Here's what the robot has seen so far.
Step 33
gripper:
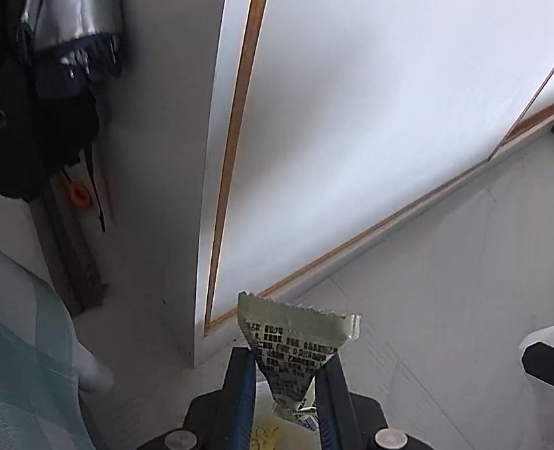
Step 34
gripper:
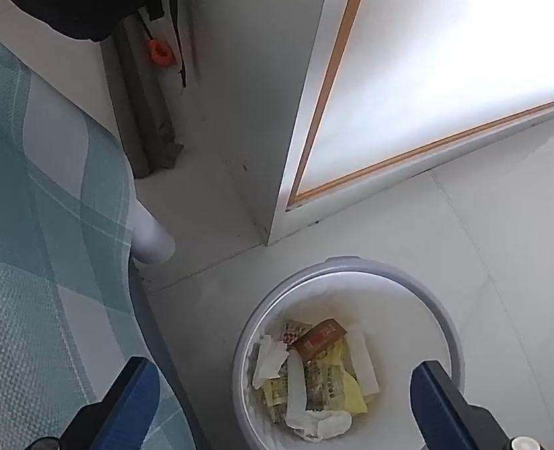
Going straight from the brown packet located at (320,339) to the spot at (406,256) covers 0.202 m.
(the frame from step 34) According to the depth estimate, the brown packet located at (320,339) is 0.484 m from the camera.
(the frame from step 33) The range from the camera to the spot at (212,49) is 0.190 m.
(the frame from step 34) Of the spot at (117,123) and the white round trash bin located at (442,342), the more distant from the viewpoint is the spot at (117,123).
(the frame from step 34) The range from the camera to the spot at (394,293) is 0.368 m.
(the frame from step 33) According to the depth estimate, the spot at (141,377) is 0.572 m from the camera.
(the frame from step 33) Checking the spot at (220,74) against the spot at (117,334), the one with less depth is the spot at (220,74).
